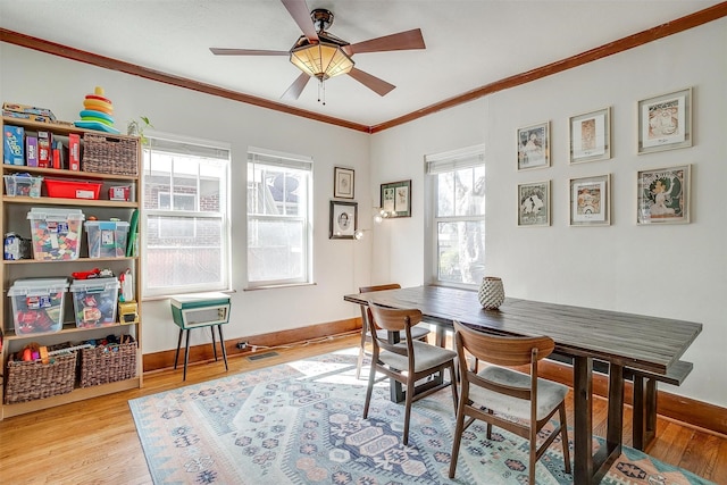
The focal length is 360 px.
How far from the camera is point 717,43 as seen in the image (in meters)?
2.29

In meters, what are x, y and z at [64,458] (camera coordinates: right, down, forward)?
(-1.67, 1.20, 2.01)

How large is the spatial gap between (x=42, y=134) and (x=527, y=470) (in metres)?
3.78

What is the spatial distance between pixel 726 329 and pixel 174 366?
4216 millimetres

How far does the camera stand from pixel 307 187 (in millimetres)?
4320

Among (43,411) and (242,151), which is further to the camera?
(242,151)

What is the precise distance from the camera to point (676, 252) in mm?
2461

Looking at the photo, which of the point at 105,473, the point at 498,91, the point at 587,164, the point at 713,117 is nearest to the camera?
the point at 105,473

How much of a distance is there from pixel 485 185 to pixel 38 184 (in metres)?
3.66

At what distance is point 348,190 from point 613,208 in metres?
2.84

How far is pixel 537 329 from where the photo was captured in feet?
6.06

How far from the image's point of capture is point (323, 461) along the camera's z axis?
1.97 m

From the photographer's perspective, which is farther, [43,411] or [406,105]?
[406,105]

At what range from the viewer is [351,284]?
15.4ft

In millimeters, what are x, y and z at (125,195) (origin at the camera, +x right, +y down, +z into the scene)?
(-1918, -375, 2908)

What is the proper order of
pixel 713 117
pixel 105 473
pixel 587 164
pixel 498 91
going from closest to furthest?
1. pixel 105 473
2. pixel 713 117
3. pixel 587 164
4. pixel 498 91

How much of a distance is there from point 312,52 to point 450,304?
1843mm

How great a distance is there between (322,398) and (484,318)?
1410mm

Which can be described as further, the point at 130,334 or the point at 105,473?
the point at 130,334

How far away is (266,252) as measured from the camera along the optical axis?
159 inches

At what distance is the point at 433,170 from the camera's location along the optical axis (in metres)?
4.15

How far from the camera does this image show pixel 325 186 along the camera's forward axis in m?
4.41

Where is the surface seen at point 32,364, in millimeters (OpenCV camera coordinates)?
(-2276, 835, 2480)
